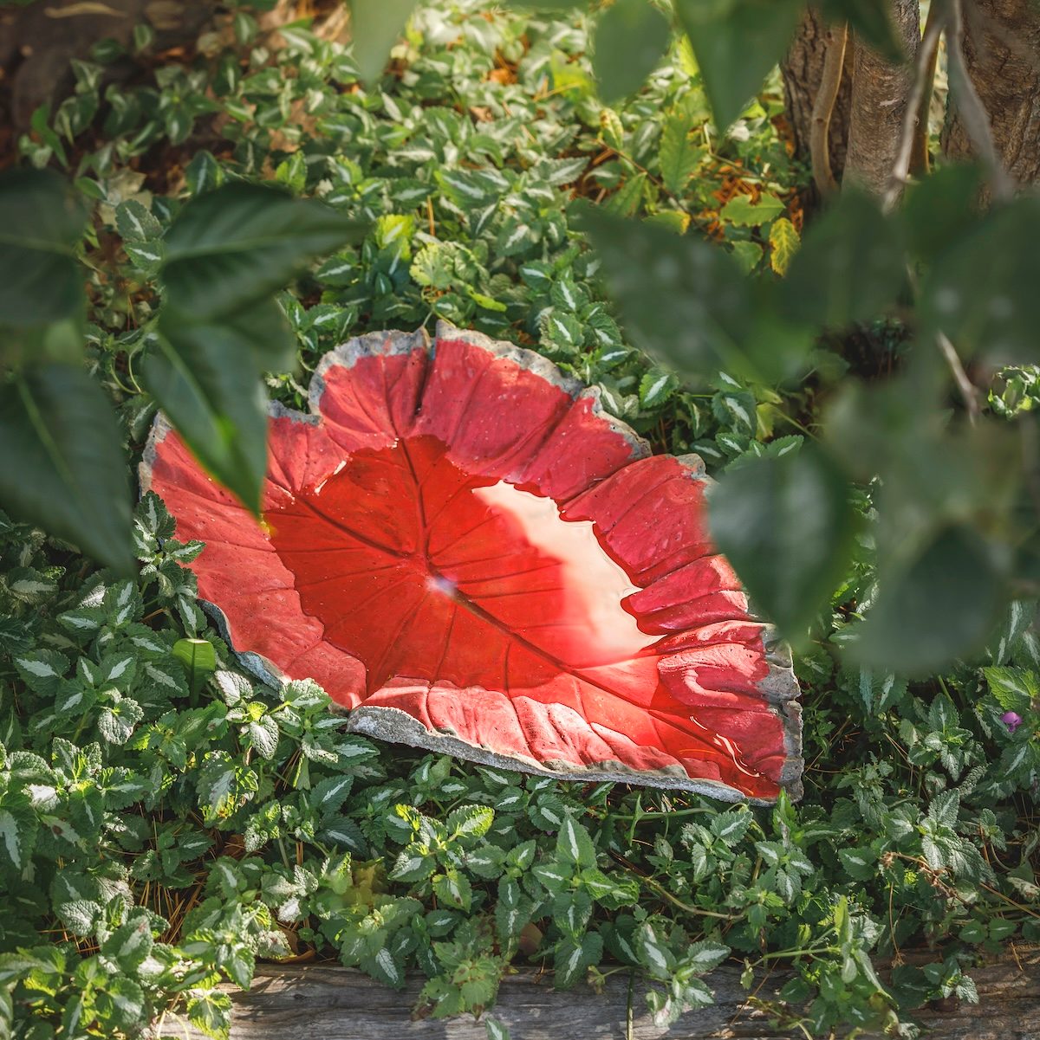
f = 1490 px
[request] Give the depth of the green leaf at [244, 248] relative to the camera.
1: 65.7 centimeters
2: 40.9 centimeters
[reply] 1
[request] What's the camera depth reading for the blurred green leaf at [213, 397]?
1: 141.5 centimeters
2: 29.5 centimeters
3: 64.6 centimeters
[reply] 3
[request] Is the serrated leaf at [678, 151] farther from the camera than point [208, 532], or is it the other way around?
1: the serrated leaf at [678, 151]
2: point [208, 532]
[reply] 1
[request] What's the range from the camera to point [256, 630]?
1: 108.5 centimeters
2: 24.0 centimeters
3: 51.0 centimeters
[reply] 1
